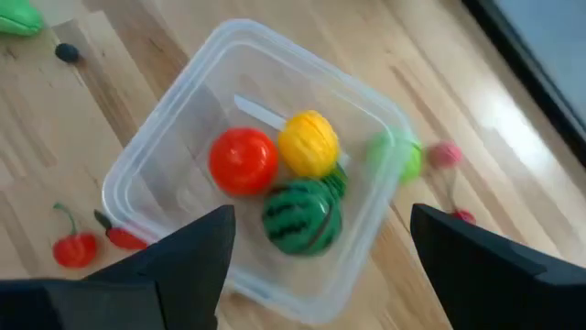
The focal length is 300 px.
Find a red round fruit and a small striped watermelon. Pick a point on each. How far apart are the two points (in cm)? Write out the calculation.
Red round fruit: pixel (243, 159), depth ≈ 22.8 cm
Small striped watermelon: pixel (302, 215), depth ≈ 21.1 cm
Offset across the image ≈ 6.0 cm
Depth offset = 22.8 - 21.1 = 1.7 cm
Distance = √(offset across the image² + depth offset²) = √(6.0² + 1.7²) = 6.2 cm
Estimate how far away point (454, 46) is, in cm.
34.4
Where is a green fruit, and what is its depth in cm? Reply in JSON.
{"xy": [18, 19], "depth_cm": 23.6}
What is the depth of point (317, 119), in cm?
24.6
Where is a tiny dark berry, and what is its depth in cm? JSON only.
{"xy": [67, 51], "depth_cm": 24.7}
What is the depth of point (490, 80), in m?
0.343
